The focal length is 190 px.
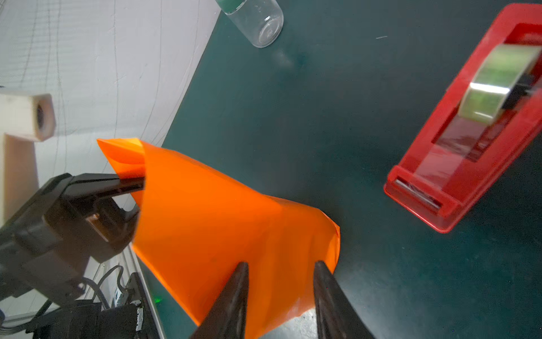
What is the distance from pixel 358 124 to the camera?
24.3 cm

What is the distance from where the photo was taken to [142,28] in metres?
0.499

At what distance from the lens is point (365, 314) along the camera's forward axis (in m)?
0.187

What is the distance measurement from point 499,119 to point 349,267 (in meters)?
0.170

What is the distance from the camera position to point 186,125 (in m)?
0.522

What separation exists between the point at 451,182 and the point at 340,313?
12.4cm

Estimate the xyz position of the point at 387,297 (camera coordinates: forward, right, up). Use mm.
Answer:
(181, 104, -121)

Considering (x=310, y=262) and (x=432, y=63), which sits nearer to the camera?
(x=310, y=262)

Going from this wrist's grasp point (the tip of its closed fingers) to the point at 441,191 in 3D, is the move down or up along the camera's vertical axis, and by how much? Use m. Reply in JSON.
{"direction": "up", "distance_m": 0.032}

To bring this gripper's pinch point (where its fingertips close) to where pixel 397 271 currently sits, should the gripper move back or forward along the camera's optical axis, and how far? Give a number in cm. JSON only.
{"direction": "forward", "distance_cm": 8.8}

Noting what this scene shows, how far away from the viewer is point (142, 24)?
0.496 m

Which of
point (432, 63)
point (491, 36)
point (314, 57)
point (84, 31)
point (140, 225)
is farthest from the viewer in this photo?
point (84, 31)

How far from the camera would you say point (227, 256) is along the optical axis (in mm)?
89

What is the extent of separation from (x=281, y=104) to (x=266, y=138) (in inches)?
2.42

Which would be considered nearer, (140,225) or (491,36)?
(140,225)

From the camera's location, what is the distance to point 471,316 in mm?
149

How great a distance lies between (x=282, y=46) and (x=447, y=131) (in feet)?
1.062

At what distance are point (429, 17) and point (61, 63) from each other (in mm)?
698

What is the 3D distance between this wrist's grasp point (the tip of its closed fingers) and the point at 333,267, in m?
0.139

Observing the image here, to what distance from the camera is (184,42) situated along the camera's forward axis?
57.5 cm

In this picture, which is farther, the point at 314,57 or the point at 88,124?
the point at 88,124

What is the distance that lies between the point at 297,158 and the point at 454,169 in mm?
178

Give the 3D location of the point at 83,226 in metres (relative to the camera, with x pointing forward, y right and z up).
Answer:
(0.152, -0.157, -0.048)

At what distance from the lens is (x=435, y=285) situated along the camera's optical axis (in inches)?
6.49

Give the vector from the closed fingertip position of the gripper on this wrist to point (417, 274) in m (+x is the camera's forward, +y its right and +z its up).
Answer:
(0.079, 0.129, -0.045)

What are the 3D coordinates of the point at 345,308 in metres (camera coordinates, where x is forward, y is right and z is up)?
(0.064, 0.023, -0.046)

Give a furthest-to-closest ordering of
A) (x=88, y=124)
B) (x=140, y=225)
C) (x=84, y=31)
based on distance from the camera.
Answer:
1. (x=88, y=124)
2. (x=84, y=31)
3. (x=140, y=225)
